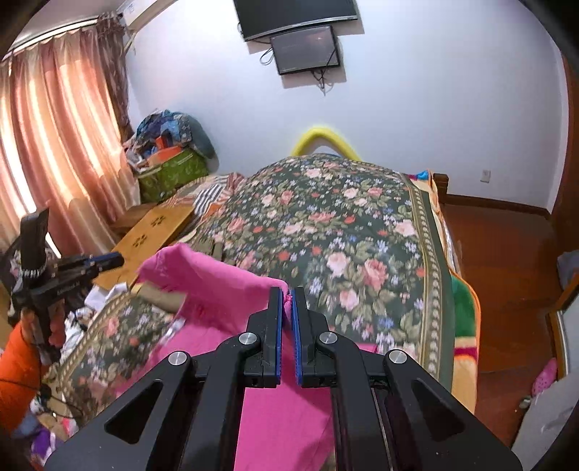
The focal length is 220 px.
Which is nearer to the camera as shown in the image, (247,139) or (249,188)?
(249,188)

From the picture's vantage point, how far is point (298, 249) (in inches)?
17.11

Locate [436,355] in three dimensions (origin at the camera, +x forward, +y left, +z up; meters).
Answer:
(0.251, -0.237, -0.176)

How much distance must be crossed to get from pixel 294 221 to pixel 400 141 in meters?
1.15

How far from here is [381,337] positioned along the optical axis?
0.985ft

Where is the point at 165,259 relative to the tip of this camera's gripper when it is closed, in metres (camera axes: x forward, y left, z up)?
(0.062, 0.113, 0.018)

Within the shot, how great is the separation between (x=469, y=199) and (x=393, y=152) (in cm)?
72.9

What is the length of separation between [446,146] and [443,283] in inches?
51.51

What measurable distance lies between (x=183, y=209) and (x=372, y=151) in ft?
3.98

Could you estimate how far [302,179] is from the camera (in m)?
0.69

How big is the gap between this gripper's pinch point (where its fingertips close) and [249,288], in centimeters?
4.1

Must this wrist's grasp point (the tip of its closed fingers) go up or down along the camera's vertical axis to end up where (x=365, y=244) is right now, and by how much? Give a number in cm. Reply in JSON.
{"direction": "up", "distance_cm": 2.9}

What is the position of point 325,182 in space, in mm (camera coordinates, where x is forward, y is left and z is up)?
(665, -131, 179)

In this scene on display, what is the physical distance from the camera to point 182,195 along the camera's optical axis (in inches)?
45.04

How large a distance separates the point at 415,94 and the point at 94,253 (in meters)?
2.46

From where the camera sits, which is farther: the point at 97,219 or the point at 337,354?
the point at 97,219

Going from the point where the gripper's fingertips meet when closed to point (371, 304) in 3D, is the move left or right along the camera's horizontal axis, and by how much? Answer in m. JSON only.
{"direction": "right", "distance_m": 0.146}

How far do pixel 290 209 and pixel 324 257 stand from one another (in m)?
0.24

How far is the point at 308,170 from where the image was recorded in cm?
72.4

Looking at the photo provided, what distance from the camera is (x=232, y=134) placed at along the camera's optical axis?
1.57 m

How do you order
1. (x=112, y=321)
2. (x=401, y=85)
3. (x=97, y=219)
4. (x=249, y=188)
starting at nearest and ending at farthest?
1. (x=112, y=321)
2. (x=249, y=188)
3. (x=401, y=85)
4. (x=97, y=219)

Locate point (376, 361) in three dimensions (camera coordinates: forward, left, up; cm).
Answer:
(6.7, -3.4, -4.4)

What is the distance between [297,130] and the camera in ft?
4.64

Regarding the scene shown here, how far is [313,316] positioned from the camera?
9.6 centimetres

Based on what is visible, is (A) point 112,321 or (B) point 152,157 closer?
(A) point 112,321

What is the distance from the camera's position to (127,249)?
0.80 m

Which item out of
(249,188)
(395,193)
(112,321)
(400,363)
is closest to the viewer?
(400,363)
